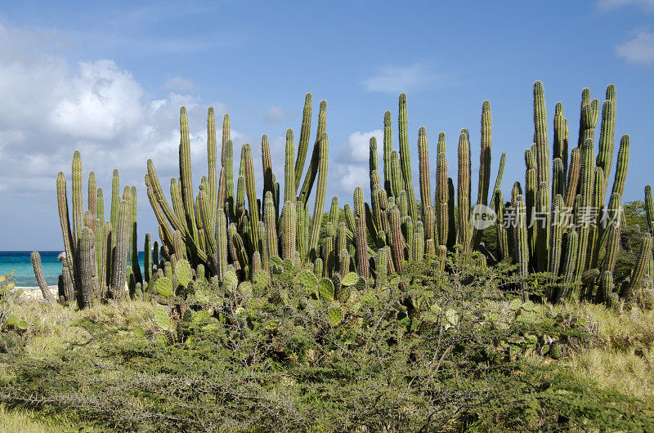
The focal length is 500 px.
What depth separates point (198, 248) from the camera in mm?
9586

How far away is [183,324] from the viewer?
5.09 m

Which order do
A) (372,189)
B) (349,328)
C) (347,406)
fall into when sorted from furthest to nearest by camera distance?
(372,189) > (349,328) > (347,406)

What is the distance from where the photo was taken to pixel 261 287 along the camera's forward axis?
18.0 ft

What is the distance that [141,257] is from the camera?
5691cm

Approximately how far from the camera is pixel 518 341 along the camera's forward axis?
16.6 ft

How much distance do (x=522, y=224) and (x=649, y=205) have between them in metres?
3.18

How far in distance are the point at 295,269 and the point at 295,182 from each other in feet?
10.4

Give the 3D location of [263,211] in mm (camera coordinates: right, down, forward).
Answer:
(-1034, -87, 8227)

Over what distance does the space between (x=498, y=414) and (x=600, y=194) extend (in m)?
5.25

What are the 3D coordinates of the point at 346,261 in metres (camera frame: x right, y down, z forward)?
(0.26, 0.61, 6.91)

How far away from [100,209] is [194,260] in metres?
2.06

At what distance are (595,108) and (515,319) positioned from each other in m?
4.99

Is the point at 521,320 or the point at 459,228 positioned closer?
the point at 521,320

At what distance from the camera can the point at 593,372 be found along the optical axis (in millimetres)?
4875

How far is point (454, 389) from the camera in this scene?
3.53m

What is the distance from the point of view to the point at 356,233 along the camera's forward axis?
25.2ft

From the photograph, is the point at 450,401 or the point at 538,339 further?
the point at 538,339

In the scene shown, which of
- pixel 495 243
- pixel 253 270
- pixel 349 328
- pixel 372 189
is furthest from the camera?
pixel 495 243

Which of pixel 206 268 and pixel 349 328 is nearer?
pixel 349 328

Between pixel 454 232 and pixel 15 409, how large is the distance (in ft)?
21.5

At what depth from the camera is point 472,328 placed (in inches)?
178

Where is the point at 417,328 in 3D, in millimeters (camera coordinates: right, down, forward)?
(949, 1172, 5293)
